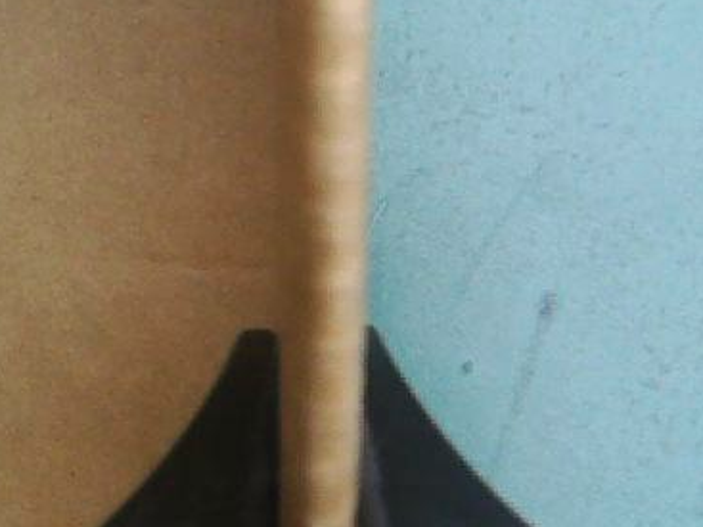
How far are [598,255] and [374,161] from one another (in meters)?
0.09

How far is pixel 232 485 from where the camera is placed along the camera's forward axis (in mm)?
85

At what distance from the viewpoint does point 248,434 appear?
9.4 centimetres

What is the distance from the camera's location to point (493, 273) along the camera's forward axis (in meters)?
0.37

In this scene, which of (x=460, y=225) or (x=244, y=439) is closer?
(x=244, y=439)

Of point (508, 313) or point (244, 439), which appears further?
point (508, 313)

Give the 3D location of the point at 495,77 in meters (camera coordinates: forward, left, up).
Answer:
(0.378, -0.058, 0.075)

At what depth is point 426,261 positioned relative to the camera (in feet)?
1.22

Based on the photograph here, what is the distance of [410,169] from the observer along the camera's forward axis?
375mm

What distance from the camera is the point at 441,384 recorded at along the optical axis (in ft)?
1.21

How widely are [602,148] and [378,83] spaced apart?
9.1 cm

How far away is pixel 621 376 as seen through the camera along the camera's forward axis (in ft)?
1.21

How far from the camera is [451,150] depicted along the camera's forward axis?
0.38 m

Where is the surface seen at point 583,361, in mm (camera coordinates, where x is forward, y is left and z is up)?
(369, -86, -36)

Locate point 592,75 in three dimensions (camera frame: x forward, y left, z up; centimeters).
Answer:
(37.8, -9.6, 7.5)

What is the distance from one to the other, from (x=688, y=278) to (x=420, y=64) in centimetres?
13.1

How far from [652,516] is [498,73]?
17.3 centimetres

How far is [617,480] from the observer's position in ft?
1.20

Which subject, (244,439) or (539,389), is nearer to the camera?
(244,439)

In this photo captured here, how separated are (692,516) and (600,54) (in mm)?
175

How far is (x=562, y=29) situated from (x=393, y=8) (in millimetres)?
68
